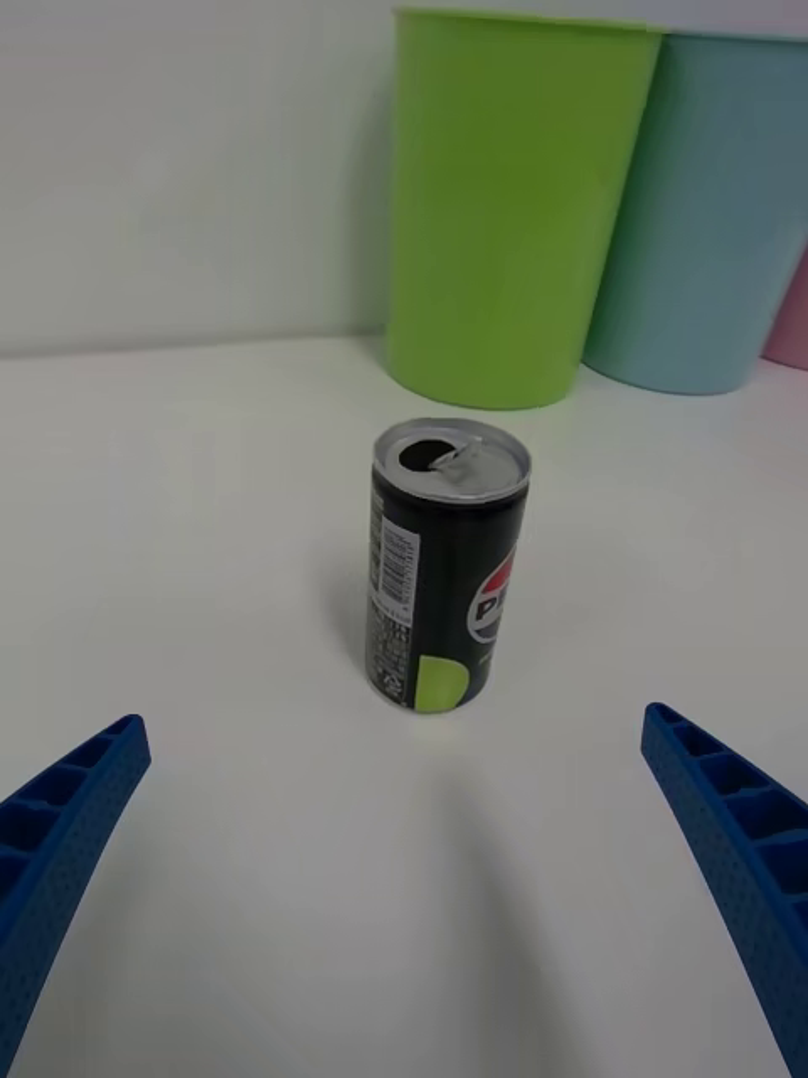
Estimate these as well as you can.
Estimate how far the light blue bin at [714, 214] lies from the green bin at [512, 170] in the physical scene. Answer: ~15.4 centimetres
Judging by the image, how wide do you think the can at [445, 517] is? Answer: I'd put it at 4.8 centimetres.
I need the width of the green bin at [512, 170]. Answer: 14.0 centimetres
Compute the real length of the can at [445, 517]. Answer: Roughly 11.1 centimetres at its longest.
